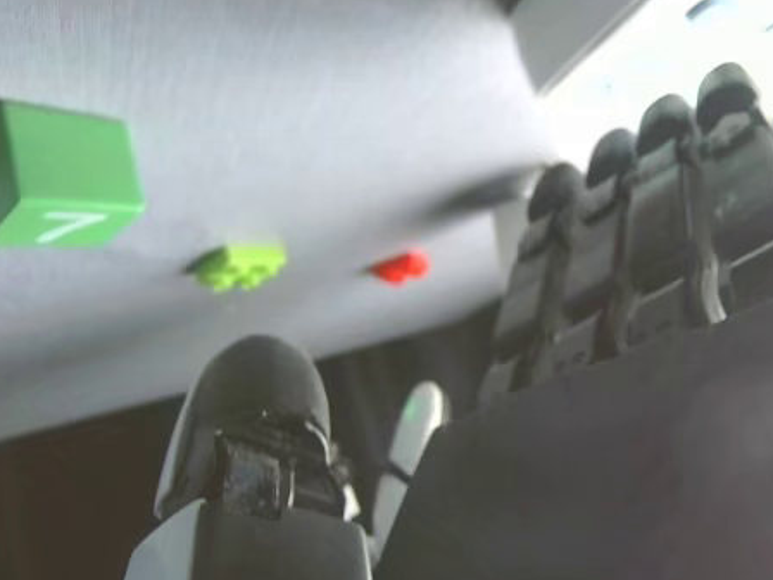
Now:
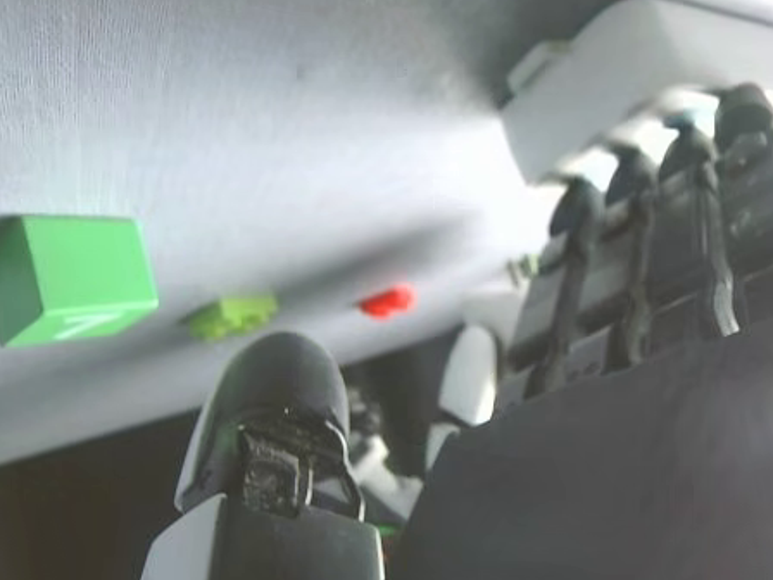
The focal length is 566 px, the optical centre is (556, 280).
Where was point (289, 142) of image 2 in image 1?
[283, 32]
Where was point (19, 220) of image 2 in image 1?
[0, 105]
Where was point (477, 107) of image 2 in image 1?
[484, 8]
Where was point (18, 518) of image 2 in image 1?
[37, 491]
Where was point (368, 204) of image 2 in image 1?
[374, 132]
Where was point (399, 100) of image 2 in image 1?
out of view
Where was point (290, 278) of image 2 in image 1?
[298, 225]
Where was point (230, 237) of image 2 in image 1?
[230, 160]
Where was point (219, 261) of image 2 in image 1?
[221, 192]
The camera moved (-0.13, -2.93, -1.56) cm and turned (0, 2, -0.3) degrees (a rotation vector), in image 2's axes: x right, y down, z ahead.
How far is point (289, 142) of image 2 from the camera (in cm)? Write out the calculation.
Match in image 1: (283, 32)
Lens distortion: small
Corrected for the turn = (283, 32) rotated by (0, -2, 0.3) degrees = (260, 26)
Shift in y = 26 - 142 = -116 px
Pixels from centre = 26 - 280 = -254 px
Depth = (focal length * move down - pixels from centre * move ahead) / shift = (566 * (-2.93) - (-254) * (-1.56)) / (-116) = (-1658.38 - 396.24) / (-116) = -2054.62 / (-116) = 17.7 cm
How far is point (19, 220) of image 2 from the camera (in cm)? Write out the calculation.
Match in image 1: (0, 105)
Lens distortion: too large to triangulate
Depth by eye ~ 15.6 cm
